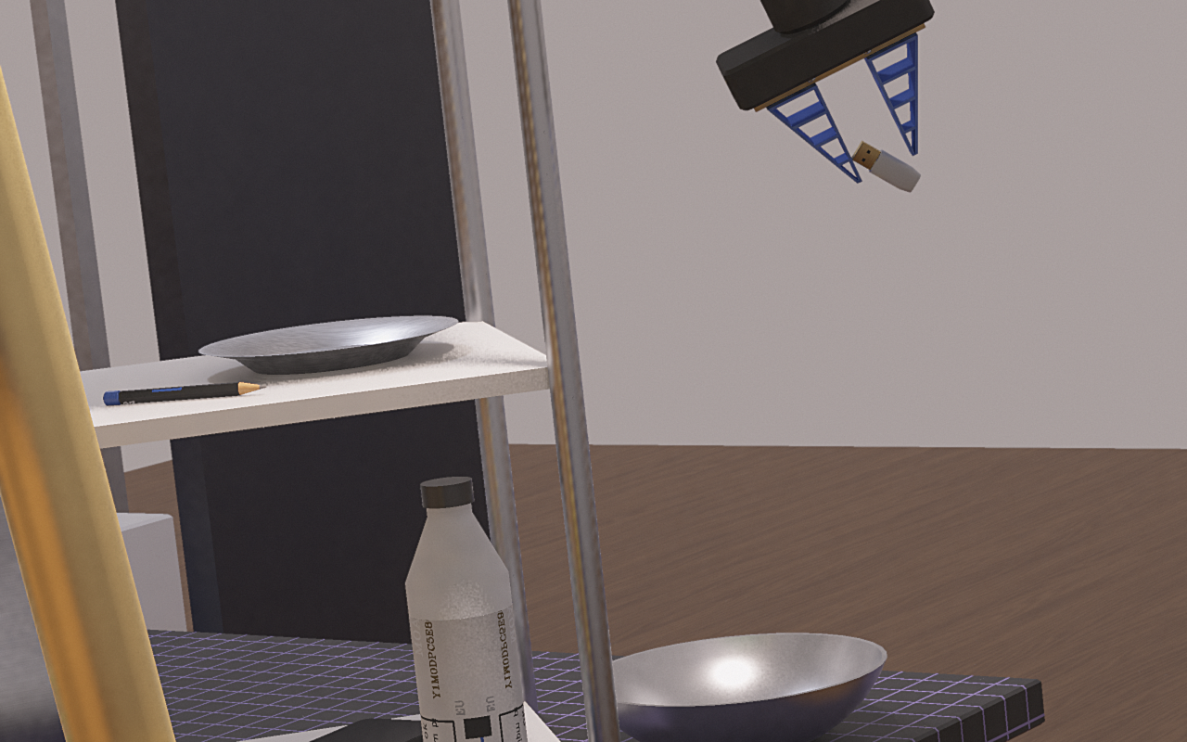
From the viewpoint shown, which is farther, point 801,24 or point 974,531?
point 974,531

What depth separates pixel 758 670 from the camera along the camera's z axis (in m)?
2.111

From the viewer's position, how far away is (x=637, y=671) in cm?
209.6

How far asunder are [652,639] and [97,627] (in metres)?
3.856

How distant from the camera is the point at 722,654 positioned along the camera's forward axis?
6.951 ft

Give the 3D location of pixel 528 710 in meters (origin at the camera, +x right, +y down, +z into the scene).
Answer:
(-0.042, 0.219, 2.133)

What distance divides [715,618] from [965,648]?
0.566 m

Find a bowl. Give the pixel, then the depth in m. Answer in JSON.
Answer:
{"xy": [745, 680], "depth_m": 2.108}

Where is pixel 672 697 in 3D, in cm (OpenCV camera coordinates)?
(5.0, 20.7, 209.5)

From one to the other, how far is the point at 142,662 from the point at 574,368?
1.231ft

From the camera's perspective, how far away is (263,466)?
4.128m

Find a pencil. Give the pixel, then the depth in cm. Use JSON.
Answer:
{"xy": [178, 393], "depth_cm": 187.7}

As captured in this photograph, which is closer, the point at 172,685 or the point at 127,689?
the point at 127,689

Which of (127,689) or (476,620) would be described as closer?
(127,689)

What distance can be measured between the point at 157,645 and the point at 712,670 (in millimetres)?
596

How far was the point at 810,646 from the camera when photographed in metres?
2.103

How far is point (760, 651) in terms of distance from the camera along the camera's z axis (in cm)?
211.6

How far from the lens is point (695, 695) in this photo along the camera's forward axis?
2101mm

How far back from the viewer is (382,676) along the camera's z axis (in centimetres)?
234.1
